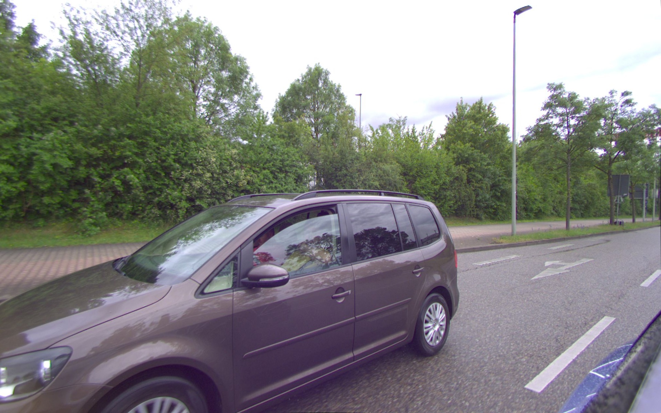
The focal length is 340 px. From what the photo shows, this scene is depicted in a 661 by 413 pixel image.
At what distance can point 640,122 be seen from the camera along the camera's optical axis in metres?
22.6

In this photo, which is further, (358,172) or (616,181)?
(616,181)

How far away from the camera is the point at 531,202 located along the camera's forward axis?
3391 cm

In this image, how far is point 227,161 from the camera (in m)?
14.5

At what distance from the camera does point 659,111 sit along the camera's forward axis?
22.0 metres

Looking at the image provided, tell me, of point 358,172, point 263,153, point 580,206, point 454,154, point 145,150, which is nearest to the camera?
point 145,150

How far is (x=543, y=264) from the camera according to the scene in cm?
897

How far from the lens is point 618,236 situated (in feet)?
58.9

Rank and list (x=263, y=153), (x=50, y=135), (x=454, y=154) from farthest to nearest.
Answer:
(x=454, y=154) > (x=263, y=153) > (x=50, y=135)

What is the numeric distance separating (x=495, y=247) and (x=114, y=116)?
47.7 feet

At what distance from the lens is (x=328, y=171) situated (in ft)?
65.8

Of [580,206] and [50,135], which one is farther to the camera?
[580,206]

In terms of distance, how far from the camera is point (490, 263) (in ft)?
29.1

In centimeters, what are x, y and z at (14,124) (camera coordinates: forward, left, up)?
(1004, 915, 221)

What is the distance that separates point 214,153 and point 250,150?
281 centimetres

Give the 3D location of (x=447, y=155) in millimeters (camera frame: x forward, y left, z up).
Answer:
(24449, -8699, 3246)

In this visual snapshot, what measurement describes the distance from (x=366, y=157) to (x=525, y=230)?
31.8ft

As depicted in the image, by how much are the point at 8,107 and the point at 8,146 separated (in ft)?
5.37

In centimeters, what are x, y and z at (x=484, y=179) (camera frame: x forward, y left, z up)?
(2517, -1167, 161)

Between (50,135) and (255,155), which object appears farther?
(255,155)

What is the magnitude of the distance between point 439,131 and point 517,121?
13.3 metres

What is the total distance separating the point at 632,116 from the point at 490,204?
10.8 meters

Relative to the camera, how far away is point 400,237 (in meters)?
3.86
